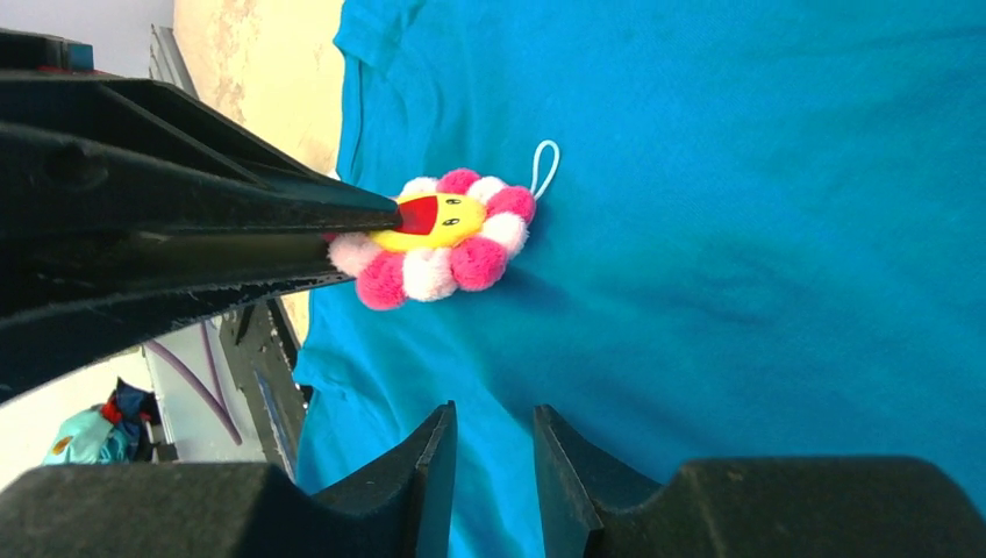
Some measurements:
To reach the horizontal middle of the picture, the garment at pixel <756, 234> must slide left.
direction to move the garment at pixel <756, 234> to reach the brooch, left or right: left
